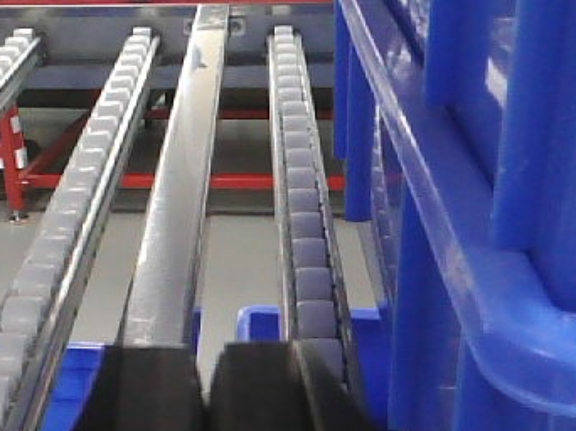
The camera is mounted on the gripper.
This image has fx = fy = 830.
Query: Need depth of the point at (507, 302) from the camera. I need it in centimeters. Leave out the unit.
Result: 20.2
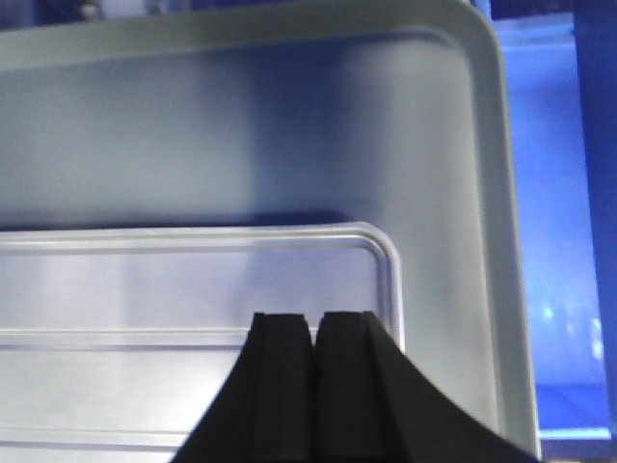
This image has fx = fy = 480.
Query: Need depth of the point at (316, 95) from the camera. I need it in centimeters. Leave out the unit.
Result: 21.3
